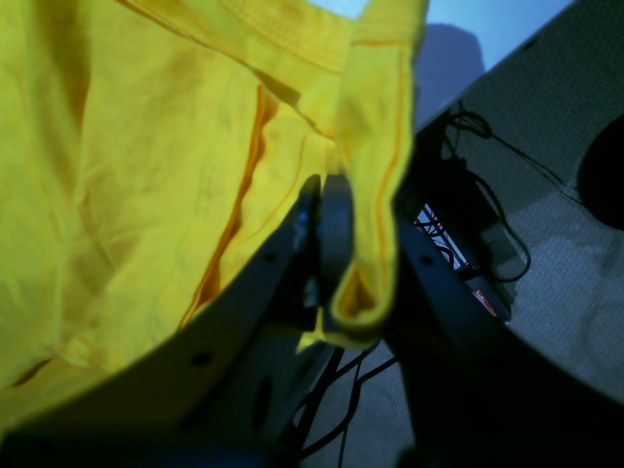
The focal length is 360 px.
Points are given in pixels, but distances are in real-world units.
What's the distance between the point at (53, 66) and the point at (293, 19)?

0.12 m.

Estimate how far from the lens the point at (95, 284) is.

0.19 m.

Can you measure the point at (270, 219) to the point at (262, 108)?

0.04 m.

